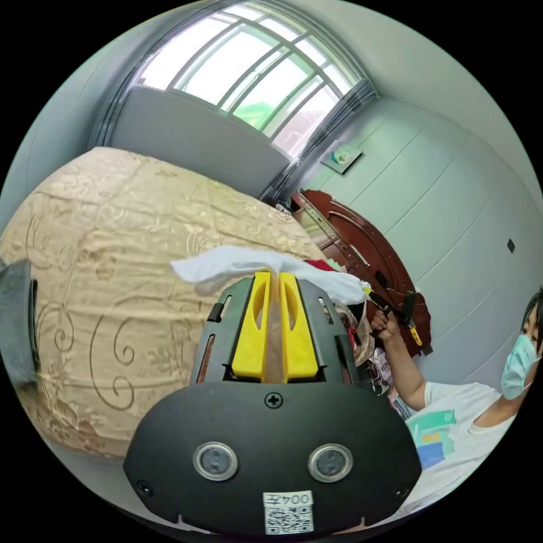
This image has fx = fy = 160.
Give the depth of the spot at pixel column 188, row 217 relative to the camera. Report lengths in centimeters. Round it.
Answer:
About 76 cm.
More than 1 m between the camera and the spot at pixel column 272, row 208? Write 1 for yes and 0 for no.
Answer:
1
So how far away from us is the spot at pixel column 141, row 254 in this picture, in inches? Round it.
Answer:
About 18 in.
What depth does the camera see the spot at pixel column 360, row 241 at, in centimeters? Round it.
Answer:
About 158 cm.
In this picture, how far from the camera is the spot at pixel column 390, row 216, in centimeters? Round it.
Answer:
About 140 cm.
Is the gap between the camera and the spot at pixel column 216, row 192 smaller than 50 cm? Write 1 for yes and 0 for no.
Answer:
0
